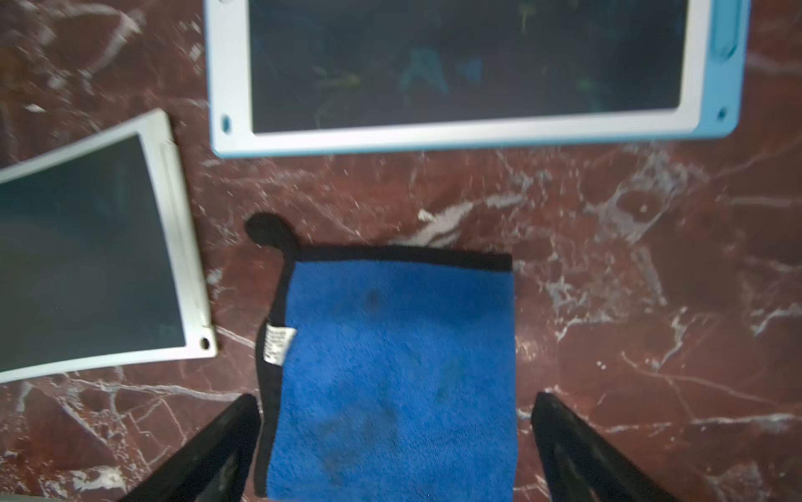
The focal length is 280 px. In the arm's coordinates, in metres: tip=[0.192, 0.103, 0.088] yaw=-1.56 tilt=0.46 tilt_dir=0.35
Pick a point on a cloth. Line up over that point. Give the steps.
Cloth: at (399, 347)
Going straight down, the gripper lands at: (415, 340)
Gap right in the picture ≈ -0.009 m
Gap up in the picture ≈ -0.005 m
Picture right, in the arm's axes = (cos(yaw), sin(yaw)) = (cos(-1.56), sin(-1.56)) = (0.011, -1.000)
Picture up, in the arm's axes = (-sin(yaw), cos(yaw)) = (1.000, 0.011)
Move = gap right × picture right + gap up × picture up = -0.009 × (0.011, -1.000) + (-0.005) × (1.000, 0.011) = (-0.005, 0.009) m
Target = tip + move = (0.192, 0.103) + (-0.005, 0.009) = (0.187, 0.112) m
Length of the move = √((-0.005)² + 0.009²) = 0.010 m
Lined up to begin with (within 0.02 m)? 0.010 < 0.02, so yes
